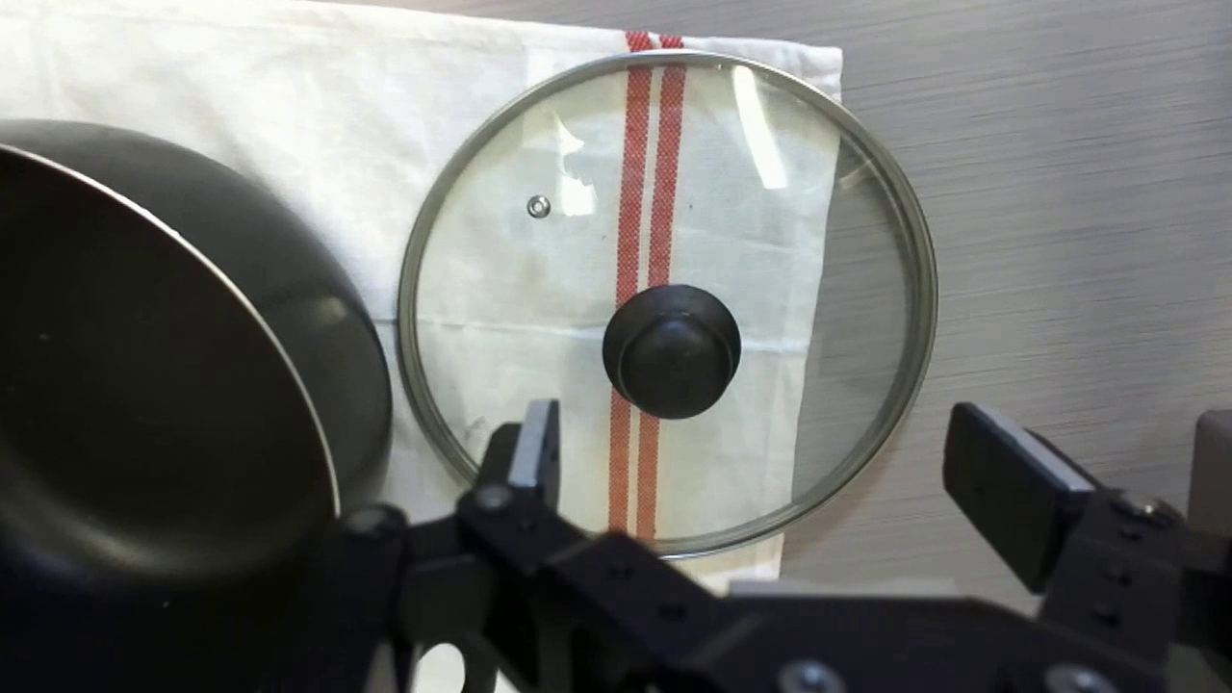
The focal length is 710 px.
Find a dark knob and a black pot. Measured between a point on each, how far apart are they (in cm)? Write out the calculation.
Dark knob: pixel (674, 333), depth ≈ 27.0 cm
Black pot: pixel (194, 376), depth ≈ 34.6 cm
Difference in the image plane ≈ 23.0 cm
Depth difference = 34.6 − 27.0 = 7.6 cm
Straight-line distance = √(difference in the image plane² + depth difference²) = √(23.0² + 7.6²) = 24.2 cm
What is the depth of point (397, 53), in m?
0.298
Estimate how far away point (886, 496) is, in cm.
36.2
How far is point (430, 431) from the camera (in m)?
0.348
